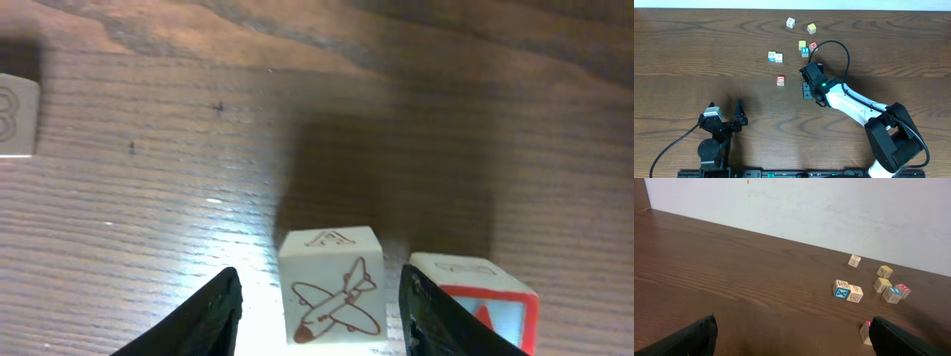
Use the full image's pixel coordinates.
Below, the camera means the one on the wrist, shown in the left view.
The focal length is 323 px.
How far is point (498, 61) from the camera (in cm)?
11.5
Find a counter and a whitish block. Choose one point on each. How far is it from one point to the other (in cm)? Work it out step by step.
Counter: pixel (140, 209), depth ≈ 12.5 cm
Whitish block: pixel (329, 298), depth ≈ 9.2 cm
Difference across the image ≈ 7.6 cm
Depth difference = 12.5 - 9.2 = 3.3 cm
Straight-line distance = √(difference across the image² + depth difference²) = √(7.6² + 3.3²) = 8.3 cm
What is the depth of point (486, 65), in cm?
11.5
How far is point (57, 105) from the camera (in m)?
0.12
